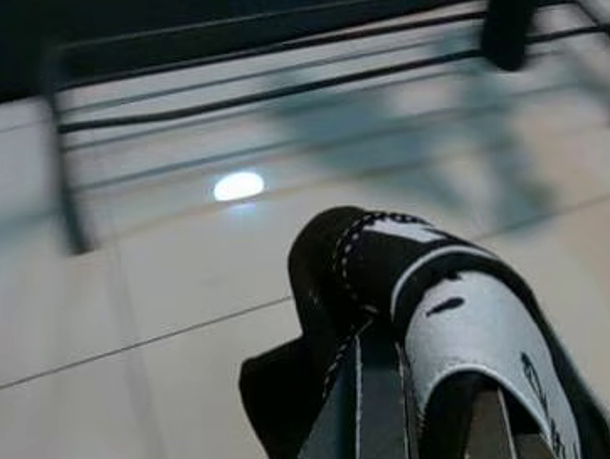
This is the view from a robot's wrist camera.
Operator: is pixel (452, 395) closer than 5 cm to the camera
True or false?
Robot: False
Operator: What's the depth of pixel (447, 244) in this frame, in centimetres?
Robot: 10.6
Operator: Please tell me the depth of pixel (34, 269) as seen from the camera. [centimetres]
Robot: 104.8
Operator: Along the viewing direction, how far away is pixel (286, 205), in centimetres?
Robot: 112.0
